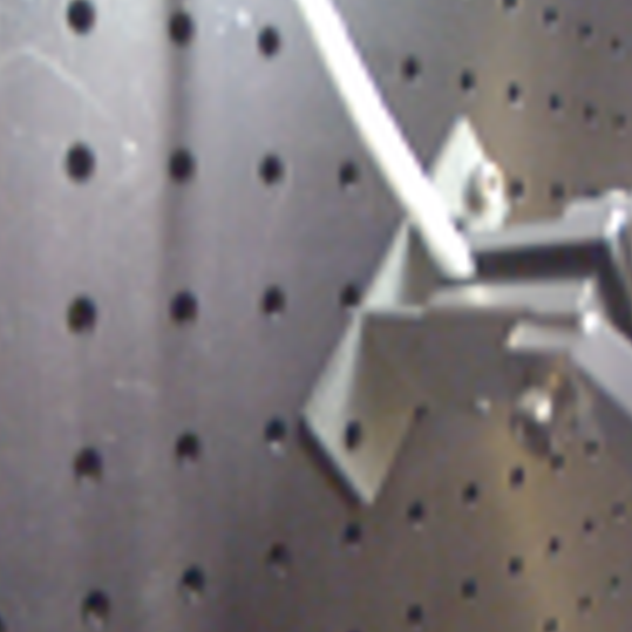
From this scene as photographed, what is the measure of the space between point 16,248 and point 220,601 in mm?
81

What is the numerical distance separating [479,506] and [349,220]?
8.8 cm

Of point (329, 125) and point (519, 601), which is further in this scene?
point (519, 601)

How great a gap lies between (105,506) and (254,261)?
57 mm

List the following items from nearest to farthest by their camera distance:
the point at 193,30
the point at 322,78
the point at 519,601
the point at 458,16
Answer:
the point at 193,30, the point at 322,78, the point at 458,16, the point at 519,601

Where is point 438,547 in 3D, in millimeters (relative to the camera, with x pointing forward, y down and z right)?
(217, 54, 38)

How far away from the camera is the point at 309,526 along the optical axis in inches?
7.33

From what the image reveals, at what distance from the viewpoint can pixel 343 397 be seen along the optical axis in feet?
0.617

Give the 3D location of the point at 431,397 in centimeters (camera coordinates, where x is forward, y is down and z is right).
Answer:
(19.5, 1.7, 3.2)

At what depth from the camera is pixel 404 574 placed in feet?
0.683

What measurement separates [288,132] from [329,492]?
0.072 m

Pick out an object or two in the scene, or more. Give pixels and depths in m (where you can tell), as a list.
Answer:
- cable (377,118)
- fixture (404,390): 0.201 m

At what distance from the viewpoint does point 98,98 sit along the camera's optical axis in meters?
0.148

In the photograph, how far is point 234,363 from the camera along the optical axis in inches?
6.74

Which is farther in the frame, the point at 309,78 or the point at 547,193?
the point at 547,193

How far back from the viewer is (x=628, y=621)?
11.79 inches

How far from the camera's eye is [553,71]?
0.248 meters

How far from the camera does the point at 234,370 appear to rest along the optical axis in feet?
0.562
